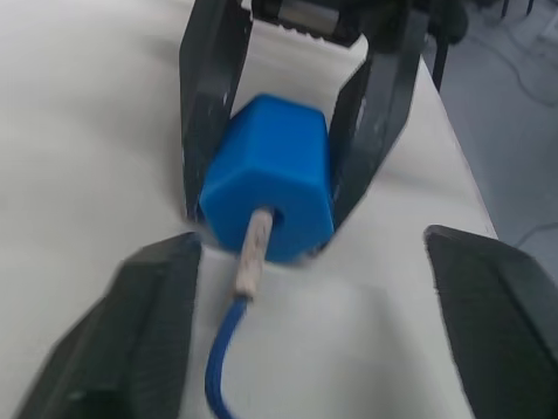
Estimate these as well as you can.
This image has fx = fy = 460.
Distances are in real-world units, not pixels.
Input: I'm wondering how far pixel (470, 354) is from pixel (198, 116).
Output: About 7.8 cm.
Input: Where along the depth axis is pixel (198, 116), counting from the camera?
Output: About 11.2 cm.
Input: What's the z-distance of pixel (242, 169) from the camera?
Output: About 10.2 cm.
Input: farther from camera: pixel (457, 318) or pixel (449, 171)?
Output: Pixel (449, 171).
